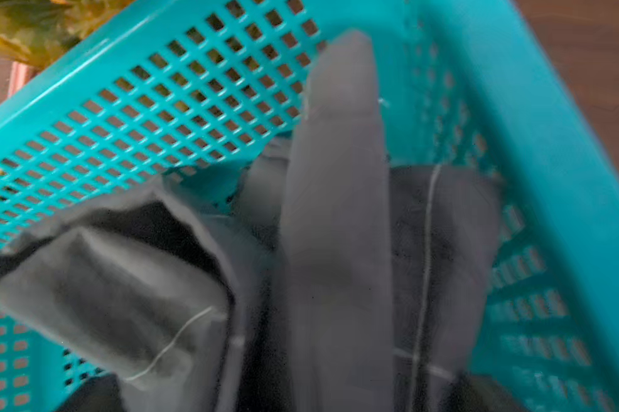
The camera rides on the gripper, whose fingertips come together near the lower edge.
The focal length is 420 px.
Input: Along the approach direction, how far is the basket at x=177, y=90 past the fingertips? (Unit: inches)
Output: 4.7 inches
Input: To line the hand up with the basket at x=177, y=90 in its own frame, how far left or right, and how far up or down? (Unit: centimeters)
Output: left by 3.8 centimeters, up by 2.9 centimeters
